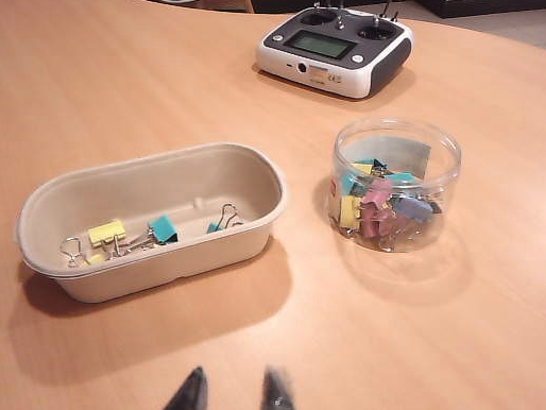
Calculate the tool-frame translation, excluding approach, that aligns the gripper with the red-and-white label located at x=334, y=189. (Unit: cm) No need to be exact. right: 5 cm, down: 12 cm
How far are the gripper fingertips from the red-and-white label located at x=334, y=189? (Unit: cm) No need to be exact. 30 cm
